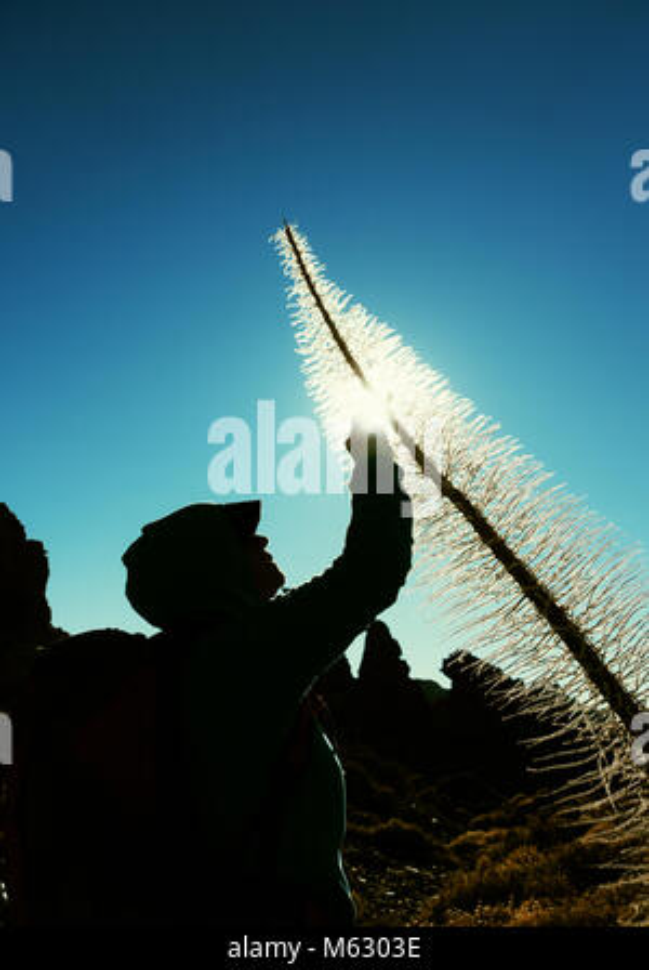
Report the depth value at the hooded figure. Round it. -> 113cm
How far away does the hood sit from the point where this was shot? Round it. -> 137cm
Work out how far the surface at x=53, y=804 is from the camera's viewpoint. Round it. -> 125cm
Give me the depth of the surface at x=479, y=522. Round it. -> 187cm
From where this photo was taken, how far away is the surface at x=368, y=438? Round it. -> 118cm
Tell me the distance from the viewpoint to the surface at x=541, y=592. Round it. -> 176cm
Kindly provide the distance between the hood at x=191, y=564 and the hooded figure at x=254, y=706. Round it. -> 35cm
